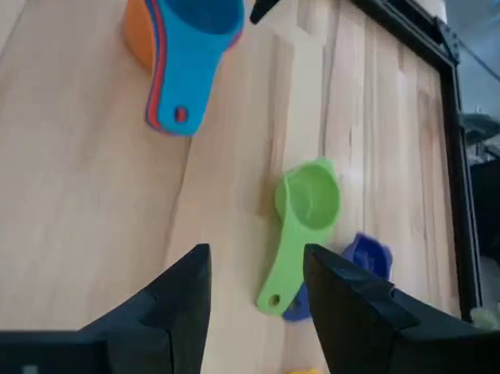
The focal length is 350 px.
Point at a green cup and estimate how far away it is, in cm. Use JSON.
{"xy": [307, 192], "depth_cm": 31.5}
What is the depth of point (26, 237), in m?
0.208
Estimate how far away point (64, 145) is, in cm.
23.2
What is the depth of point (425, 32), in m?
0.542
